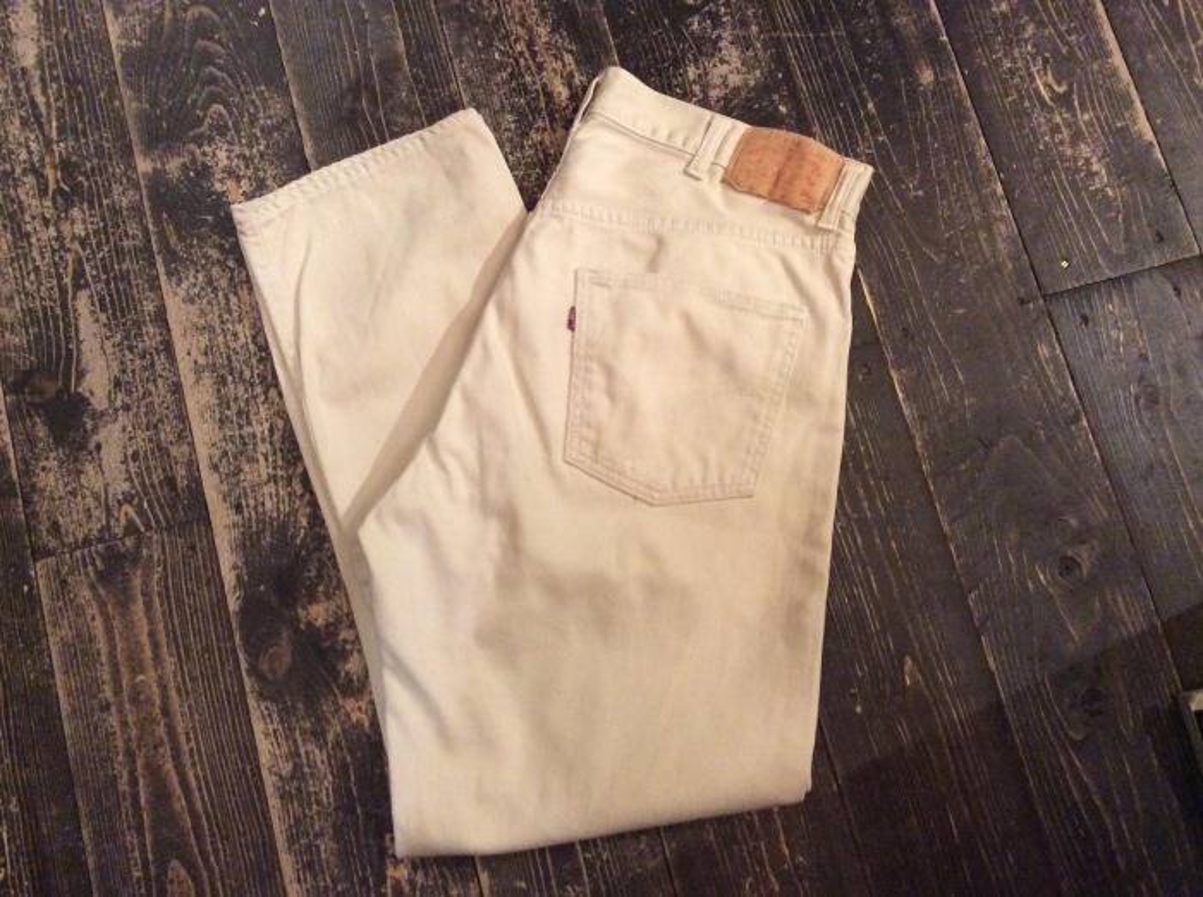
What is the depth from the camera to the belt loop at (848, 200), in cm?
86.8
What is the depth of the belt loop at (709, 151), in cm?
86.3
